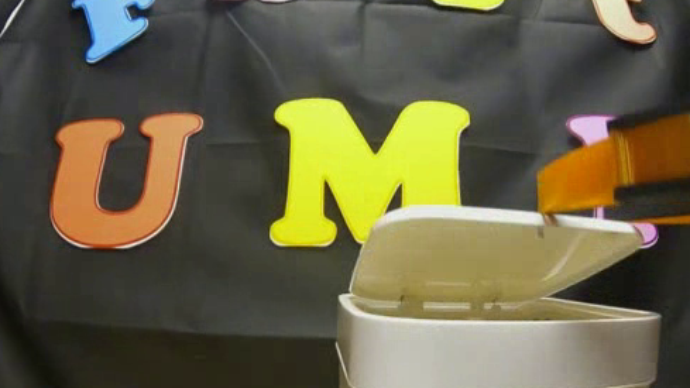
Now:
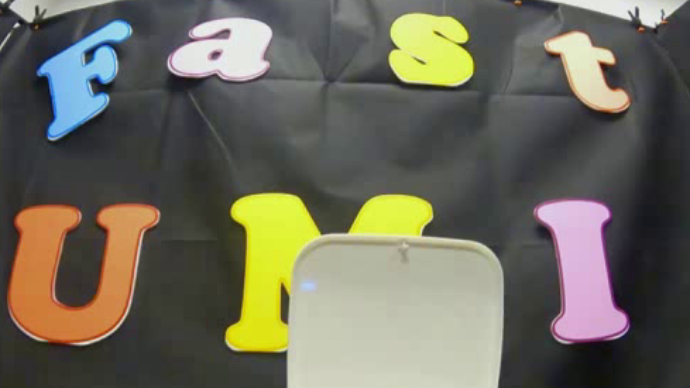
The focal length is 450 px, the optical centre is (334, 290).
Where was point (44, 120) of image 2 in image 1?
[82, 46]
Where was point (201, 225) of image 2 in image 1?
[244, 129]
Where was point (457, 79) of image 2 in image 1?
[490, 4]
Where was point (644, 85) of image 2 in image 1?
[669, 22]
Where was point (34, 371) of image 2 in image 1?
[76, 278]
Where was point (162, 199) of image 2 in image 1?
[206, 108]
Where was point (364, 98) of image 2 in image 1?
[401, 17]
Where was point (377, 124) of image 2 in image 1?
[414, 40]
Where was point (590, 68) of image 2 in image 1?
[617, 3]
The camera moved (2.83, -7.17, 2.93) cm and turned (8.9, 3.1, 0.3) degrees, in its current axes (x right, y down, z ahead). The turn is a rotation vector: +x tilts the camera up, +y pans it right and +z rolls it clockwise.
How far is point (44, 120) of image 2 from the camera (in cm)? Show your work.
Same point in image 1: (82, 46)
Lens distortion: too large to triangulate
Depth ≈ 72.2 cm
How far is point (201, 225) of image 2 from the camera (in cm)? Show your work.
Same point in image 1: (244, 129)
Lens distortion: too large to triangulate
Depth ≈ 72.9 cm
